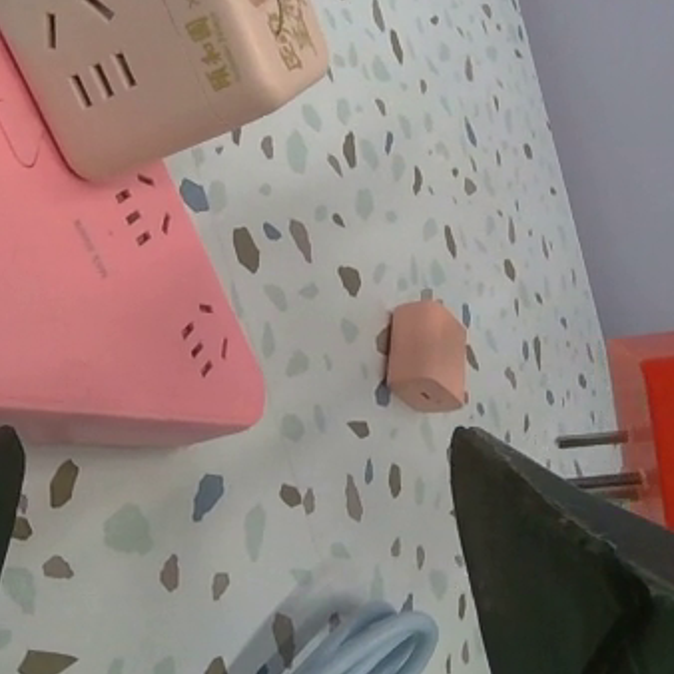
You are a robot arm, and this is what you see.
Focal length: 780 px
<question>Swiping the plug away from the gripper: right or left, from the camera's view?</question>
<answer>right</answer>
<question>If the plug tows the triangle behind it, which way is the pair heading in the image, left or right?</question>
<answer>right</answer>
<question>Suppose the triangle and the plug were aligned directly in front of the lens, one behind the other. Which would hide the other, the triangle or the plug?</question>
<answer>the triangle</answer>
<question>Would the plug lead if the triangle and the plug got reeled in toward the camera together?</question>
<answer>no</answer>
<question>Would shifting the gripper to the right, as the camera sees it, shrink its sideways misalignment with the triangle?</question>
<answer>no</answer>
